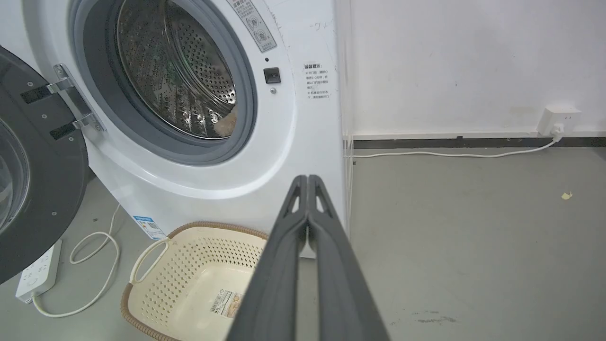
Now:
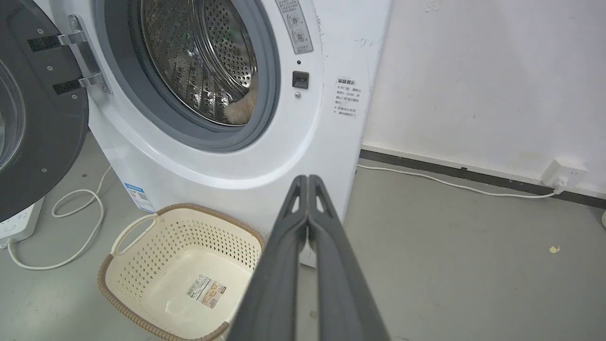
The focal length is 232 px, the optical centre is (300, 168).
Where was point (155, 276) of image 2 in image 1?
[178, 299]
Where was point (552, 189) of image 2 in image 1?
[550, 138]
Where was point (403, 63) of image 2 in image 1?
[375, 49]
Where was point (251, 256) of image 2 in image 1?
hidden
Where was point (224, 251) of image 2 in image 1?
[240, 262]
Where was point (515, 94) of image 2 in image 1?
[490, 54]
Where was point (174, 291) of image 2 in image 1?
[198, 310]
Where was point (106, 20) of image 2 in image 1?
[88, 62]
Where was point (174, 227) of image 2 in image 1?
[187, 248]
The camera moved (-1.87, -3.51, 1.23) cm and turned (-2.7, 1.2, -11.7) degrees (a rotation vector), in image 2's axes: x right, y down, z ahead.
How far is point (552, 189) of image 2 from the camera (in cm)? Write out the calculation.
In image 1: (550, 138)
Lens distortion: too large to triangulate
Depth by eye ≈ 76.2 cm
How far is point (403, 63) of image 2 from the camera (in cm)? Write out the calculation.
In image 1: (375, 49)
Lens distortion: small
Without the rotation = (375, 49) rotated by (2.7, -1.2, 11.7) degrees = (395, 54)
Parallax in y = 54 - 63 = -9 px, too small to triangulate
Depth by eye ≈ 70.9 cm
